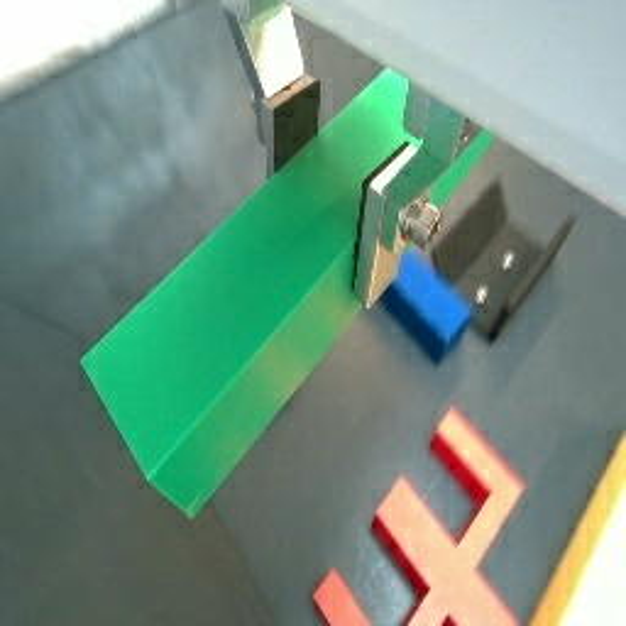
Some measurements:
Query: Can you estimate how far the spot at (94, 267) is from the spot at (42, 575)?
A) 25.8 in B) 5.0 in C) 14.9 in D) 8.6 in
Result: D
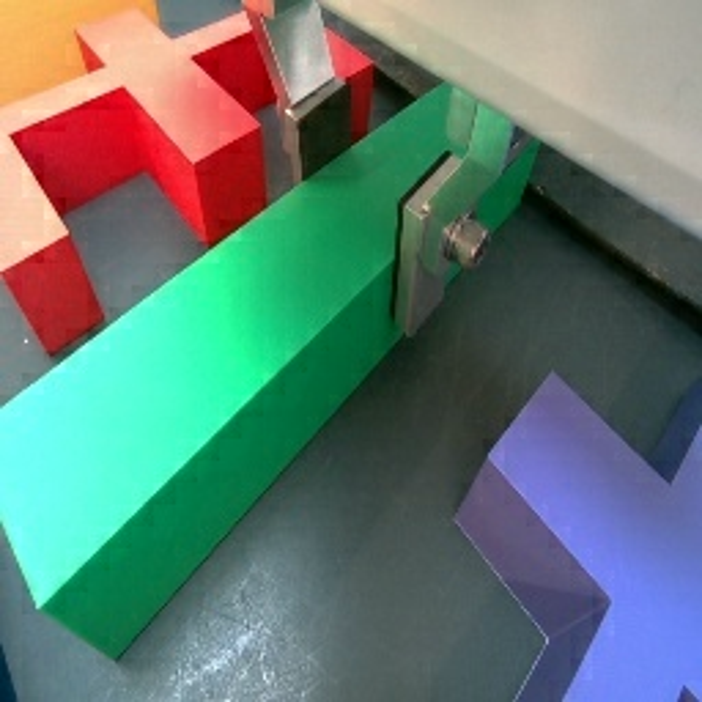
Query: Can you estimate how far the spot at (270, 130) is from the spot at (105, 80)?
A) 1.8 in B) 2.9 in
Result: B
